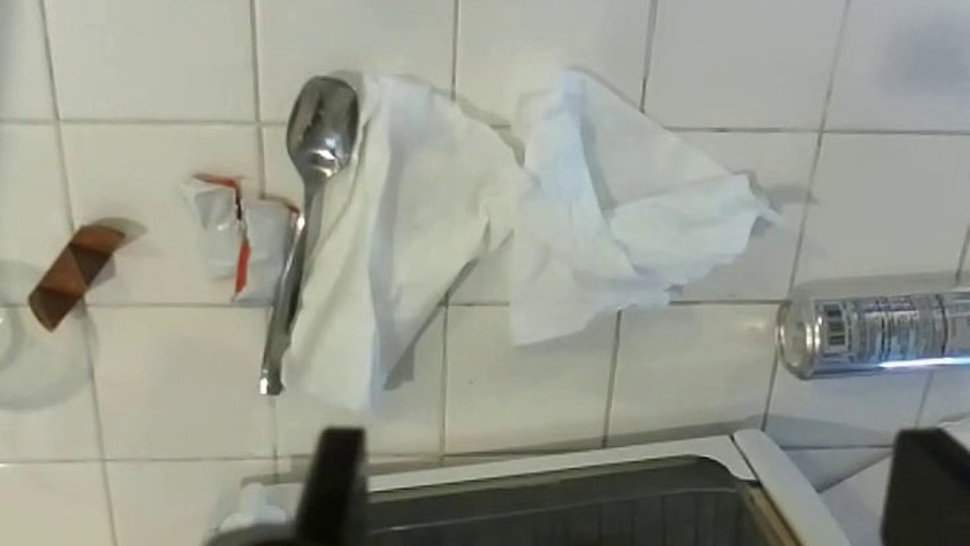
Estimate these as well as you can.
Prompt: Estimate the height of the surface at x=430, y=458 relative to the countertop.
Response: 0 mm.

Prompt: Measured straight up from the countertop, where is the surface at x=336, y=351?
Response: 30 mm.

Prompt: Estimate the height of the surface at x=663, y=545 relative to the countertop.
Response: 81 mm.

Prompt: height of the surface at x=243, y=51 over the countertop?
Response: 0 mm.

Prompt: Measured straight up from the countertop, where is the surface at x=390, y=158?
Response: 21 mm.

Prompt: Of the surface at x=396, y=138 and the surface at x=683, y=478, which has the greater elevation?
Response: The surface at x=683, y=478.

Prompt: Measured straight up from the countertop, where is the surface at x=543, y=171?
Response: 33 mm.

